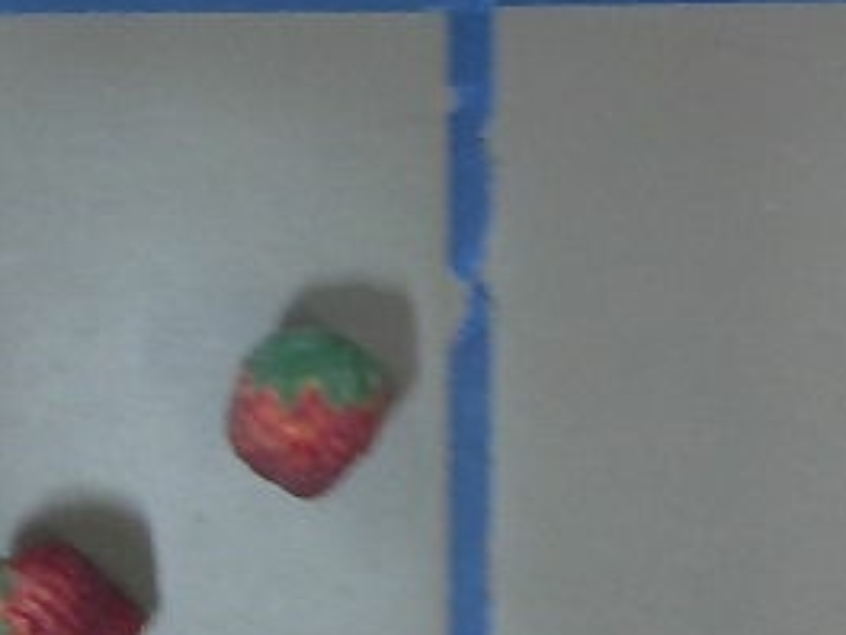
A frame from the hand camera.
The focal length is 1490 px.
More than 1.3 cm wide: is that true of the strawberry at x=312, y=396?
yes
